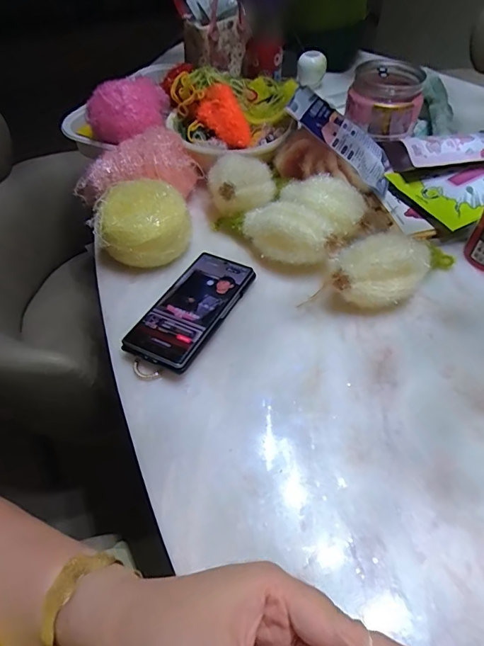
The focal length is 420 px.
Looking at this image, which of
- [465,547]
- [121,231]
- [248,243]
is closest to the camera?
[465,547]

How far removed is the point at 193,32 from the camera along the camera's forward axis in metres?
0.811

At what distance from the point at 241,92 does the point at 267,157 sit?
13.0cm

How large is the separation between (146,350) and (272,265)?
19.2cm

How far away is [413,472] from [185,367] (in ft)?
0.741

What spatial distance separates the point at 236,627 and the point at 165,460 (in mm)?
199

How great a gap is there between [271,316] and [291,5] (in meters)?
0.561

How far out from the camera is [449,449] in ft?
1.219

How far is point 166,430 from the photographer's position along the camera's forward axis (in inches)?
15.42

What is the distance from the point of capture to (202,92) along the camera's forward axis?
0.612 m

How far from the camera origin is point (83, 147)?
70.9 cm

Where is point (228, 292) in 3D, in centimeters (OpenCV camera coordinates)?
(-1.5, -3.4, 46.7)

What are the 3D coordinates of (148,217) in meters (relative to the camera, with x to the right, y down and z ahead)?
(-0.108, -0.123, 0.484)

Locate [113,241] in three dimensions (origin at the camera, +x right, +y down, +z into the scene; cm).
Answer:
(-15.2, -9.6, 49.3)

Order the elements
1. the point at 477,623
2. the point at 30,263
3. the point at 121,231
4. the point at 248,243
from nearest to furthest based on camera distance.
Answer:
the point at 477,623, the point at 121,231, the point at 248,243, the point at 30,263

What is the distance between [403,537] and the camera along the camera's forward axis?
12.94 inches

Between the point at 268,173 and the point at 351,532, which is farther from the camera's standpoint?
the point at 268,173

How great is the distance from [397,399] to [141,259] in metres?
0.327

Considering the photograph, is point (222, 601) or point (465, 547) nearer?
point (222, 601)

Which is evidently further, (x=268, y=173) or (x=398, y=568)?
(x=268, y=173)

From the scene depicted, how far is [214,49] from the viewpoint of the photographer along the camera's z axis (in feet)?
2.641

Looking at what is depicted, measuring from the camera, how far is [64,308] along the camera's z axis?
0.912 metres

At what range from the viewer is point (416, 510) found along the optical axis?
1.117ft
